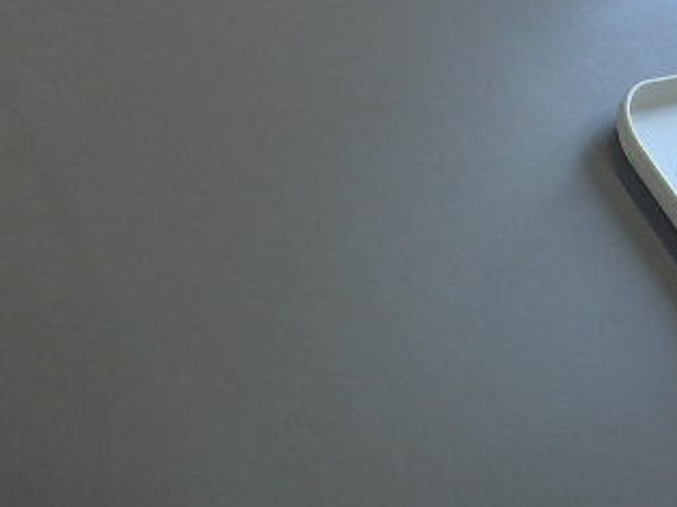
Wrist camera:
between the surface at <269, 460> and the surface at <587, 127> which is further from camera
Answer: The surface at <587, 127>.
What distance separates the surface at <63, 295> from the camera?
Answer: Approximately 29.4 centimetres.
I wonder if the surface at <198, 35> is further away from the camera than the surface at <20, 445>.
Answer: Yes.
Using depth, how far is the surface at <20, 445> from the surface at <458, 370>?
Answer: Approximately 14.4 centimetres.
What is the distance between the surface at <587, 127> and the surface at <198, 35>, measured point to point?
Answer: Approximately 17.7 centimetres.
